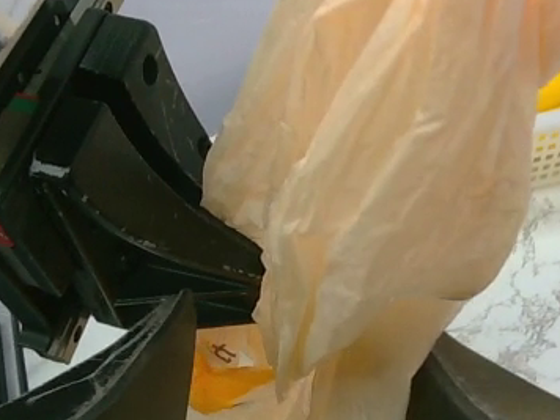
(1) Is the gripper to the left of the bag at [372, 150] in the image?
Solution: Yes
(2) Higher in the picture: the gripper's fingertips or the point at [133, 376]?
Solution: The gripper's fingertips
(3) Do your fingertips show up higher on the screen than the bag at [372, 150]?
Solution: No
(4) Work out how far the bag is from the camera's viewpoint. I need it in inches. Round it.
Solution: About 4 in
